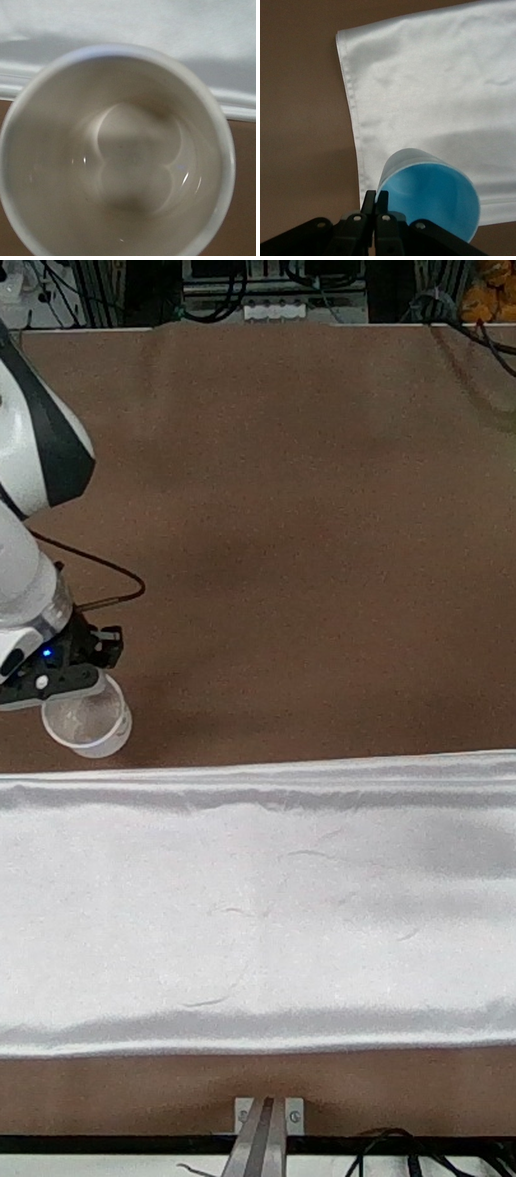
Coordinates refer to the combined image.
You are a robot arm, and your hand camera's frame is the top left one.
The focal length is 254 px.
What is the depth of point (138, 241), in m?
0.138
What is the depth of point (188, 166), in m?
0.171
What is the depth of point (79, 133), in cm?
17.0
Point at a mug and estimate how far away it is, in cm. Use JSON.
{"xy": [115, 163], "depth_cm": 18.4}
